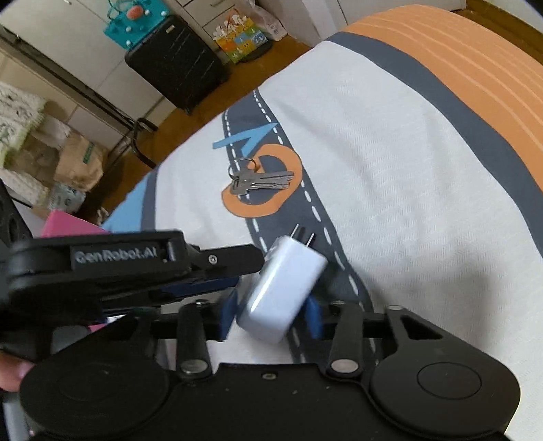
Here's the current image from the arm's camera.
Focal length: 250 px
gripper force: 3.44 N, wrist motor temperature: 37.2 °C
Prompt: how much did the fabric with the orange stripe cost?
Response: i can't tell what it cost from a photo.

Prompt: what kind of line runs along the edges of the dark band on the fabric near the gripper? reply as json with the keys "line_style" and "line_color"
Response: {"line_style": "dashed", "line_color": "white"}

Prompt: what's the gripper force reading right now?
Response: the gripper force reads 3.44 N.

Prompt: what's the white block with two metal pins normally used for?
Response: it looks like a plug-in power adapter, normally used to charge or power a device from a wall socket.

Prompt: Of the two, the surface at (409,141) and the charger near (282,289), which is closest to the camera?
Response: the charger near (282,289)

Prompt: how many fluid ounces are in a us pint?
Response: 16 fluid ounces

